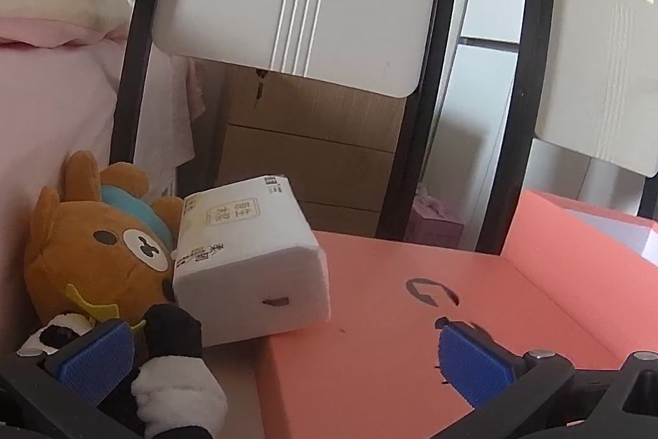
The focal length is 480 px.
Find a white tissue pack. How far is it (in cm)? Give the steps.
Pixel: (250, 261)
Endpoints: (174, 277), (318, 243)
Apparent size = √((318 - 174)² + (277 - 243)²) = 148 px
Physical size ≈ 8.2 cm
Distance from the camera = focal length · physical size / apparent size = 480 · 8.2 / 148 = 26.6 cm
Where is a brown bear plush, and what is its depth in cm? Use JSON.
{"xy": [98, 253], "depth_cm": 24.3}
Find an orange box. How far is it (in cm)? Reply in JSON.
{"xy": [624, 276], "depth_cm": 34.0}
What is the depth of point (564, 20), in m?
0.49
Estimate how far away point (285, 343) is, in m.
0.28
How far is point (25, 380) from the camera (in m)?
0.08
